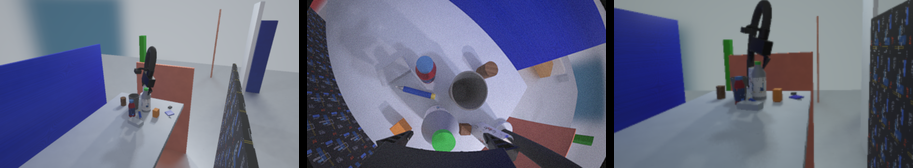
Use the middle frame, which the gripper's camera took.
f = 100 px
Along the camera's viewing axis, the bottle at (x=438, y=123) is 0.141 m out.
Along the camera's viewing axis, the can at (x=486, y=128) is 0.240 m out.
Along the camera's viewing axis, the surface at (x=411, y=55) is 0.276 m out.
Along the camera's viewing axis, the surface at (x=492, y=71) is 0.263 m out.
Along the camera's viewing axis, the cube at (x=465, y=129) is 0.261 m out.
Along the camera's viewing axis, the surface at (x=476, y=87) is 0.242 m out.
